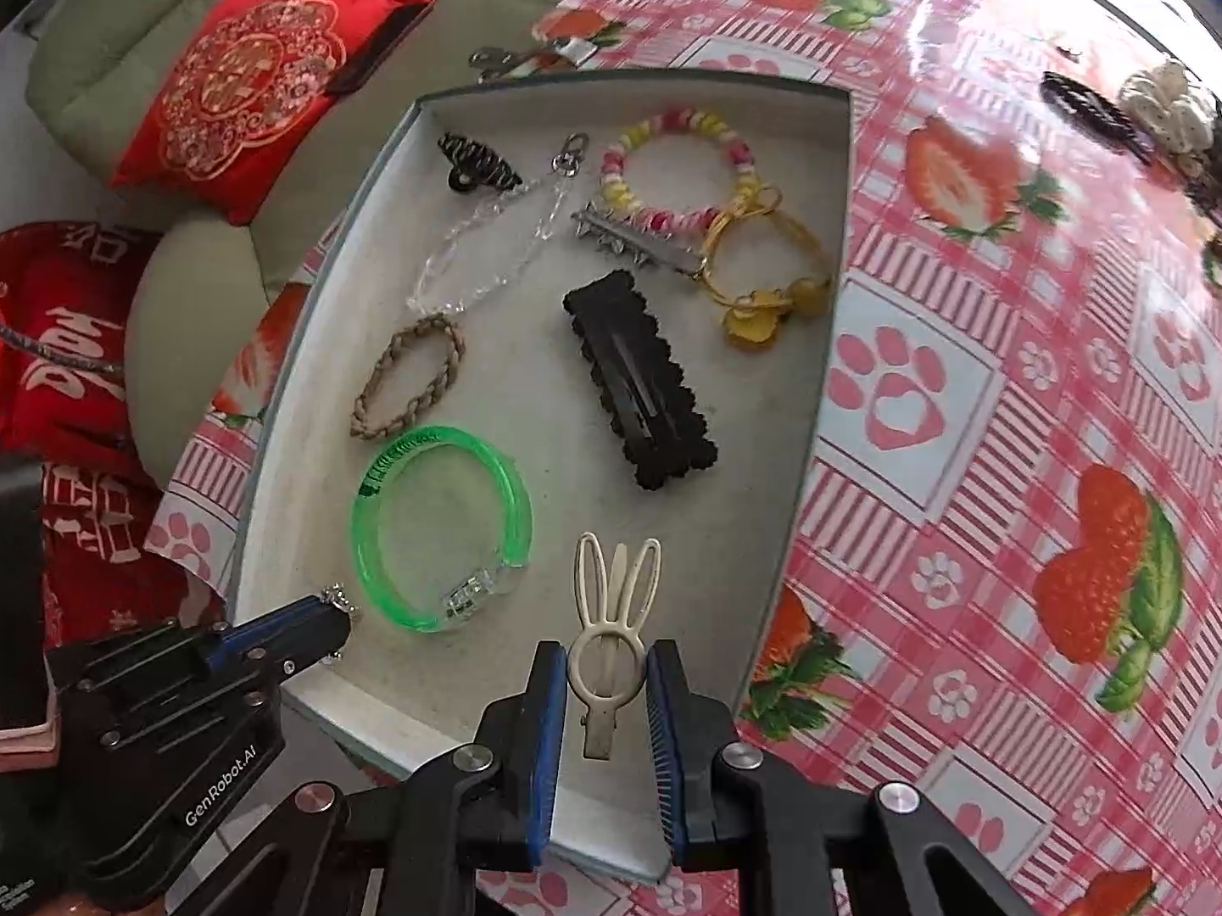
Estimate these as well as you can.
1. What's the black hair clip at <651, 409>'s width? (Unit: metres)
Best guess: 0.028 meters.
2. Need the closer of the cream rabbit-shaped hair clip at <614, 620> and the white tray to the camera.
The cream rabbit-shaped hair clip is in front.
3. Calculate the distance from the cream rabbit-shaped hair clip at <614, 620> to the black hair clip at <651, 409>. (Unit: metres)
0.076 meters or so.
